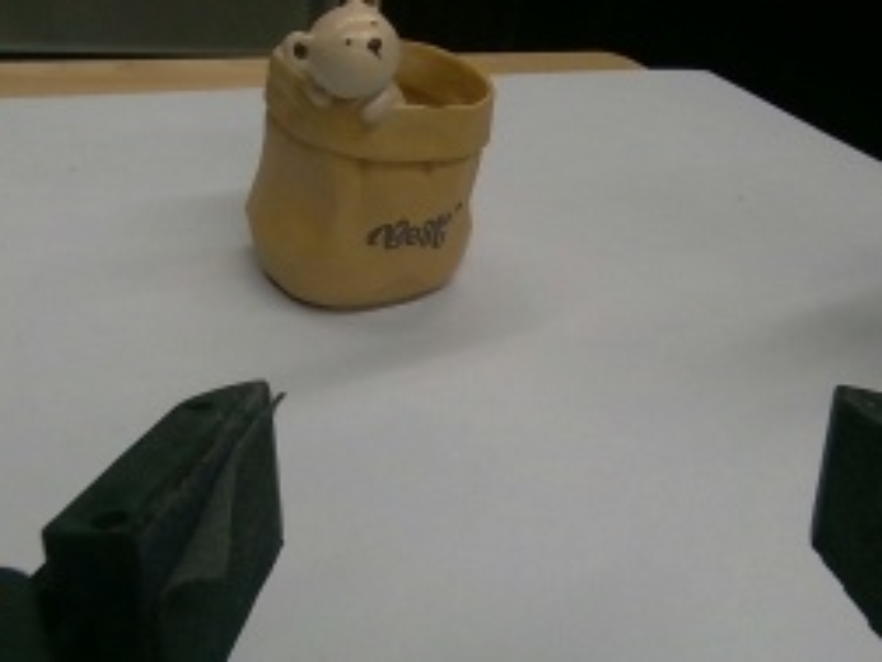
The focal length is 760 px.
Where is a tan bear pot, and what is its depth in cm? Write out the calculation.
Position in the image: (362, 190)
Edge pixels: (265, 157), (472, 191)
Size in pixels = sqrt((472 - 265)^2 + (191 - 157)^2) = 210 px
True size ≈ 7.3 cm
Depth = focal length * true size / size in pixels = 760 * 7.3 / 210 = 26.4 cm
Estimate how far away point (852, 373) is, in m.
0.33
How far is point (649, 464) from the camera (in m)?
0.25
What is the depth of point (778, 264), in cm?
39.4
